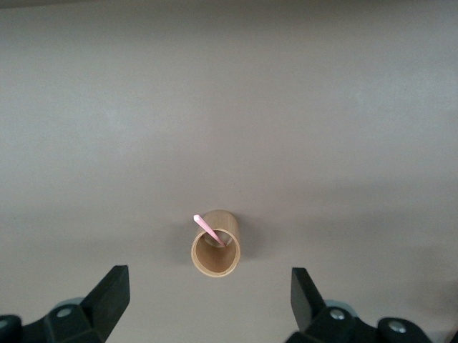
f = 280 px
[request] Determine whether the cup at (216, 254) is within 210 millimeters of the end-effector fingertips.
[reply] No.
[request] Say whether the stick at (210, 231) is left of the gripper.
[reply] Yes.
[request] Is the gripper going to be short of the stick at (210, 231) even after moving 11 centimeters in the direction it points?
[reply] Yes.
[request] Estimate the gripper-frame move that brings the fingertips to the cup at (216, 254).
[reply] 13 millimeters to the left; 137 millimeters down; 347 millimeters forward.
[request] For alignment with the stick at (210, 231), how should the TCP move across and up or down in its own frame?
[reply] 19 millimeters to the left; 61 millimeters down.
